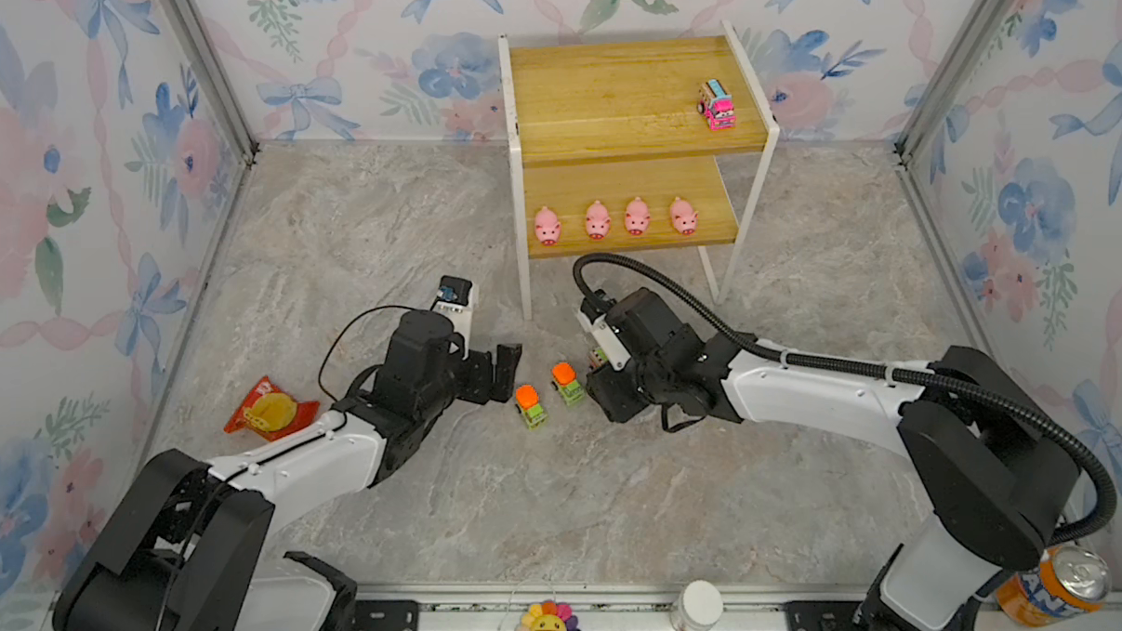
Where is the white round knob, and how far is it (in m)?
(699, 607), 0.708 m
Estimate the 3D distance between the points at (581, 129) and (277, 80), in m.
0.62
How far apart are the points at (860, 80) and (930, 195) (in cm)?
24.8
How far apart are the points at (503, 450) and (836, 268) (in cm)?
57.3
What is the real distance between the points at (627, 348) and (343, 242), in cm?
55.1
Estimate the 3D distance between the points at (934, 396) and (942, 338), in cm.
56.6
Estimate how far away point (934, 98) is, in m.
1.16
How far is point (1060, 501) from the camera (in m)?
0.47
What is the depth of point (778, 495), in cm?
85.6
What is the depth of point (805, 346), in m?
0.98
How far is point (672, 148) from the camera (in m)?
0.77
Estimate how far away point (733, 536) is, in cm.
82.6
